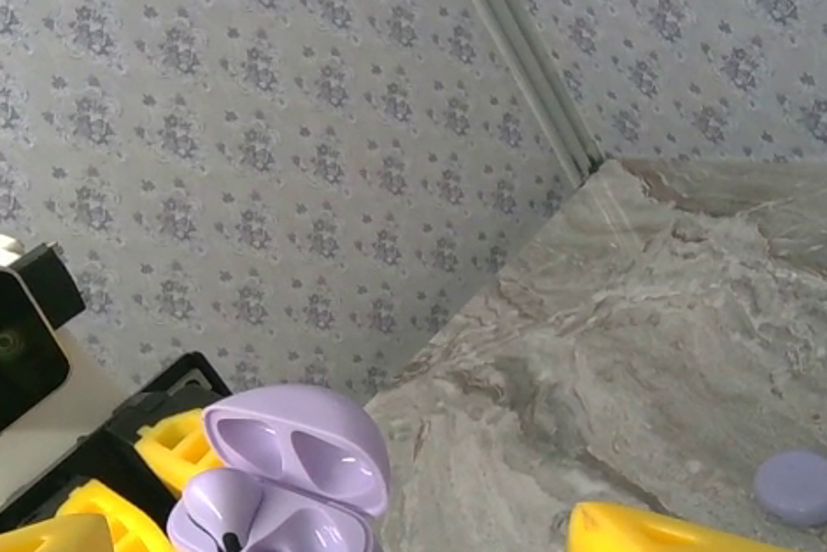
1. Would a person facing the camera see the lilac disc to the right of the earbud at pixel <221, 498>?
no
2. Is this statement false or true: the earbud at pixel <221, 498> is larger than the lilac disc in real life?
false
3. Suppose the lens faces north horizontally: is the lilac disc more to the west or east of the image centre?
east
4. Which word should not go in the gap of 'in real life, the earbud at pixel <221, 498> is ___ than the lilac disc', smaller or bigger?
bigger
